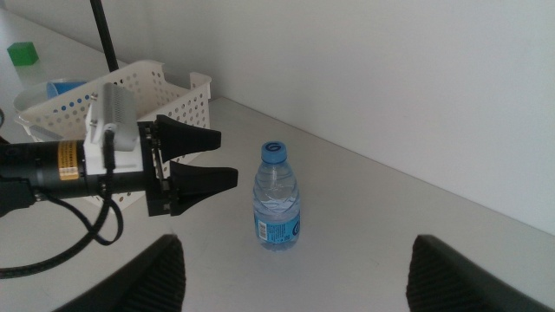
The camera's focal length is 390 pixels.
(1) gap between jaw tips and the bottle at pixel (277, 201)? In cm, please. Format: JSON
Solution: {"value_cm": 38.1}
